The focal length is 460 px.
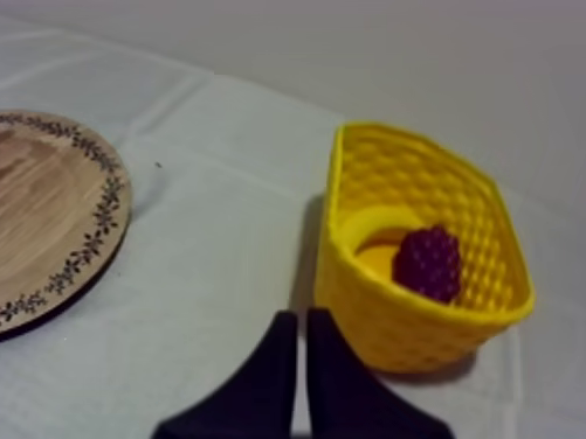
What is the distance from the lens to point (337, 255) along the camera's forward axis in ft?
0.93

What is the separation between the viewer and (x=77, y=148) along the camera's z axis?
1.402ft

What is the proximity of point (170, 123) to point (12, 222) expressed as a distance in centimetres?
22.9

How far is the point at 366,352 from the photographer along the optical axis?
32.4 centimetres

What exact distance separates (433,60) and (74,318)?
1.747 ft

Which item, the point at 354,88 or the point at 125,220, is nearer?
the point at 125,220

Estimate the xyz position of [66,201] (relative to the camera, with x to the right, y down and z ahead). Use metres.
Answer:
(-0.207, -0.017, 0.378)

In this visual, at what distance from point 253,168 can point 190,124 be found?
0.336ft

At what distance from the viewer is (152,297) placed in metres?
0.34

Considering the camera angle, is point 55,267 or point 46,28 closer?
point 55,267

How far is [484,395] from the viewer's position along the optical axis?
35.4 cm

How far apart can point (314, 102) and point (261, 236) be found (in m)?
0.29

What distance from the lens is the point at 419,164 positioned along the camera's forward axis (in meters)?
0.45

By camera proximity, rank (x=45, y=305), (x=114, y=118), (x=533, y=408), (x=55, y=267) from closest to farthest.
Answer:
(x=45, y=305)
(x=55, y=267)
(x=533, y=408)
(x=114, y=118)

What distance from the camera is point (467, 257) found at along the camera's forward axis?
0.42 m

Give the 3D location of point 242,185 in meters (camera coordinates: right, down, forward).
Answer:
(-0.052, -0.036, 0.470)

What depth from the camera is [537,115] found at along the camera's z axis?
1.895ft

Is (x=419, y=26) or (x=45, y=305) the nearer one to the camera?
(x=45, y=305)

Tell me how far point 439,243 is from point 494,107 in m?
0.30

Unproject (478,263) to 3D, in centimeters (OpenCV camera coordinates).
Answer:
(17.6, 4.2, 40.5)

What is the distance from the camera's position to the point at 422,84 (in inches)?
23.47

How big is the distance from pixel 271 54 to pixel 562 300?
0.51 metres

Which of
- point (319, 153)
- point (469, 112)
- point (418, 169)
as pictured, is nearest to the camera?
point (418, 169)
